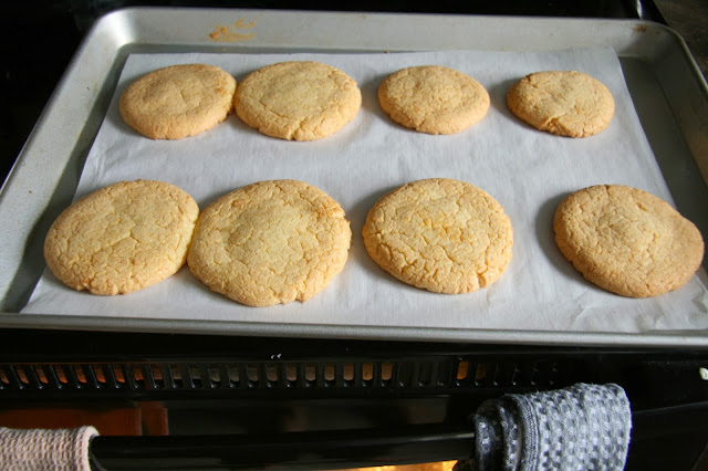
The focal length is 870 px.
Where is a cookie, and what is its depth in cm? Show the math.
Pixel: (270, 243)
Opposite edges: (188, 257), (350, 229)
Size in the image = √((350 - 188)² + (257 - 229)²) = 164 px
Real size ≈ 9.7 cm
Distance = focal length × real size / size in the image = 870 × 9.7 / 164 = 51.5 cm
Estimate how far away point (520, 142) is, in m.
0.589
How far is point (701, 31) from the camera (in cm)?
66.8
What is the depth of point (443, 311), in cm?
49.3
